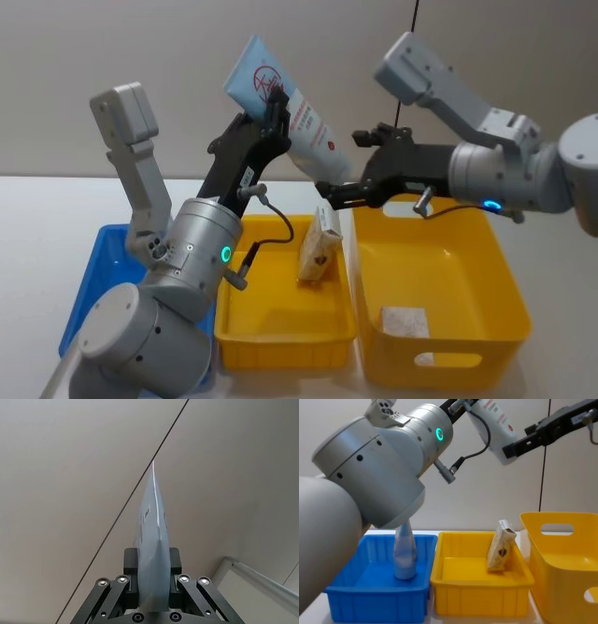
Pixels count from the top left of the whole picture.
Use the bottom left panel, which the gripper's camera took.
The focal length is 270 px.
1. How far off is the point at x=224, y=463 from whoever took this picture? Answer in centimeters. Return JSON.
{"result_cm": 64.7}
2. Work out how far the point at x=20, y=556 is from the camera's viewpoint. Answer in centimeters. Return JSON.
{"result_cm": 49.0}
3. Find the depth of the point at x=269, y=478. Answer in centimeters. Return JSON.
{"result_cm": 74.5}
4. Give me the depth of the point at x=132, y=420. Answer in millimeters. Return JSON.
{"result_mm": 495}
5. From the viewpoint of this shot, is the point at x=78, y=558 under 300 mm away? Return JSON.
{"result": false}
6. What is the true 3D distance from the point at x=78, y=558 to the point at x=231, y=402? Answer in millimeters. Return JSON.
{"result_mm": 472}
